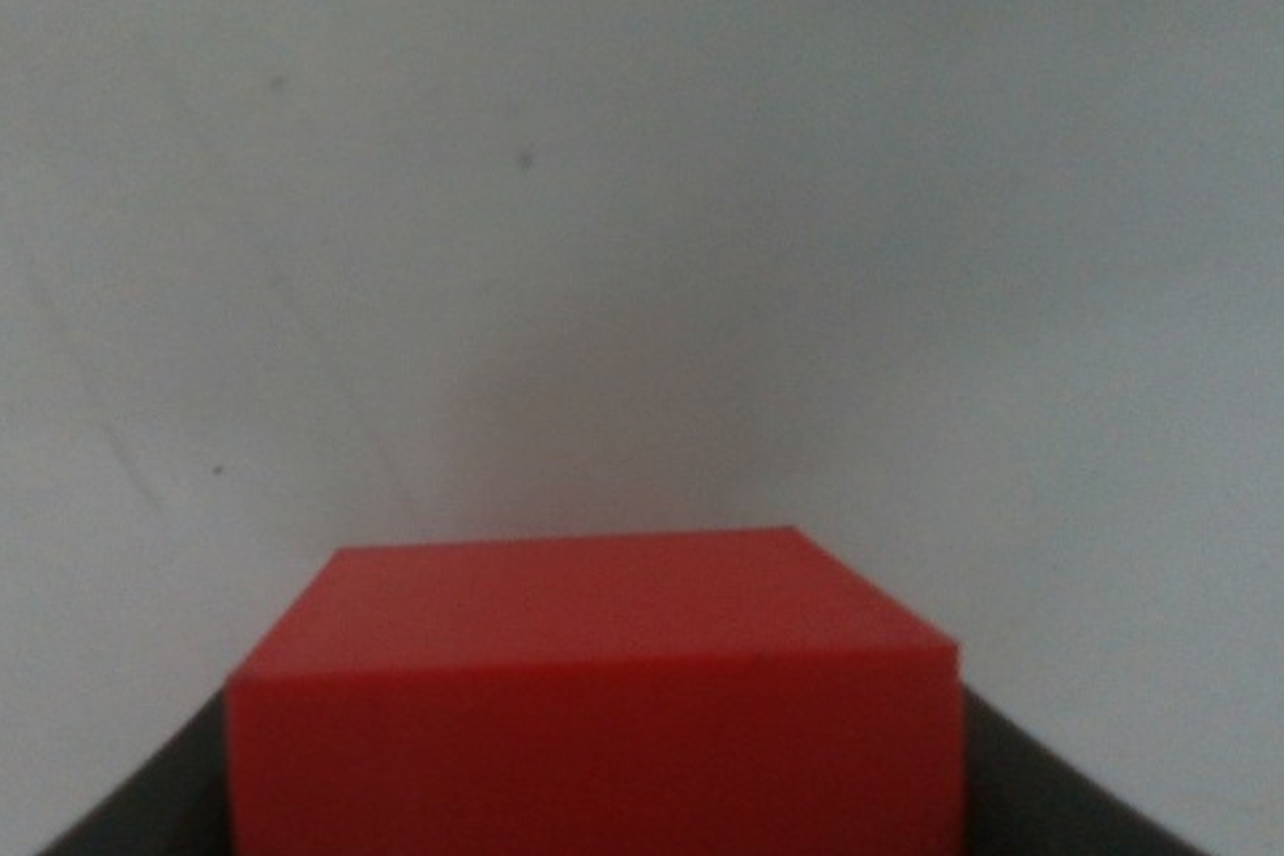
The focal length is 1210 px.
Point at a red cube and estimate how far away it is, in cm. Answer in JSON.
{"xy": [592, 723], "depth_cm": 9.4}
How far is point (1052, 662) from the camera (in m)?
0.151
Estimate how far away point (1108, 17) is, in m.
0.145
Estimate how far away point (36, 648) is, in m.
0.137
